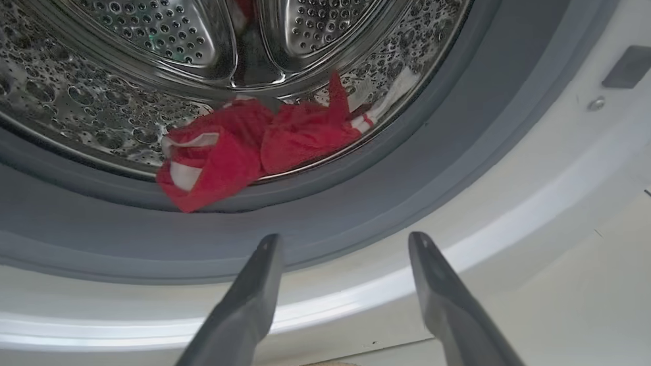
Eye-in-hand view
How far does the camera sit from the red clothes located at (x=248, y=145), in millimeters? Reply in plain English.
It's about 202 millimeters away.
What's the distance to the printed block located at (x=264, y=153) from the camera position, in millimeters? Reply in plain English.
The camera can't see the printed block from here.
How far from the camera would you say the surface at (x=78, y=188) is, in millimeters? Reply in plain English.
I'd say 172 millimeters.
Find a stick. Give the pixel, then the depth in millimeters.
This image doesn't seem to have a stick in it.
